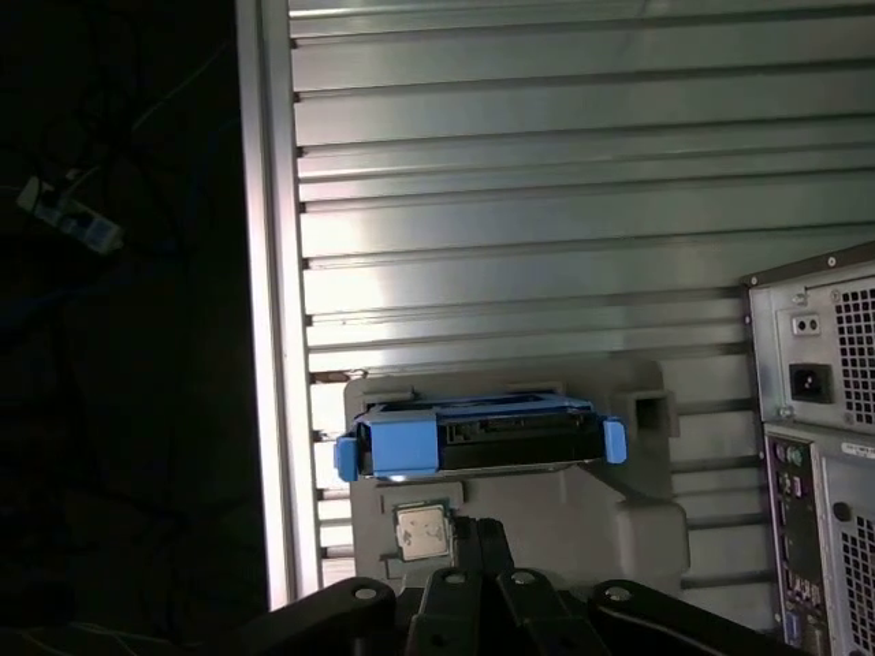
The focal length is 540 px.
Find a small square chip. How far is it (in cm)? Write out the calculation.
Pixel: (420, 530)
Opposite edges: (419, 506), (426, 557)
Size in the image = √((426 - 419)² + (557 - 506)²) = 51 px
True size ≈ 3.4 cm
Depth = focal length · true size / size in the image = 540 · 3.4 / 51 = 36.0 cm
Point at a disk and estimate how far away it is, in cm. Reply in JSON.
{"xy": [472, 440], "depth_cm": 21.8}
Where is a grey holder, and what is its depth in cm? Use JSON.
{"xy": [547, 520], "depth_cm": 36.3}
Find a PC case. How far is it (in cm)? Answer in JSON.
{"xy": [820, 453], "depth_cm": 31.1}
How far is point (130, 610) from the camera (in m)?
1.172
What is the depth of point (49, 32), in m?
1.221
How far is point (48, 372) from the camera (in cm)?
117.5
